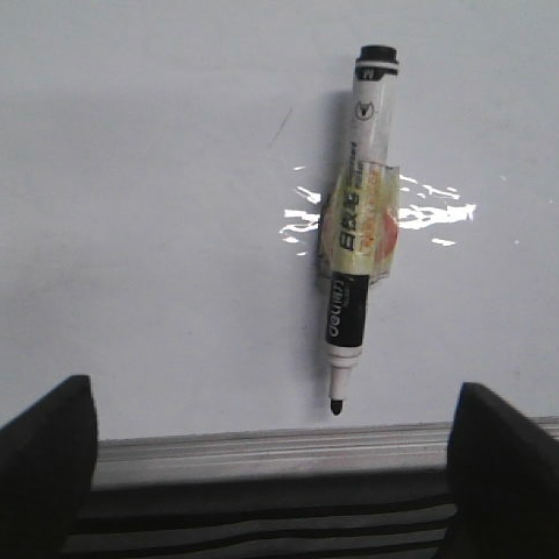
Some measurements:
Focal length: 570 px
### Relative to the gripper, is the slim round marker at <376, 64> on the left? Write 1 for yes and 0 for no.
0

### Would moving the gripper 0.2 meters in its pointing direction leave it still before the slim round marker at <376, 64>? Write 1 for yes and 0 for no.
0

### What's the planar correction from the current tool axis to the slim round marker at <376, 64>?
right 0.035 meters, up 0.064 meters

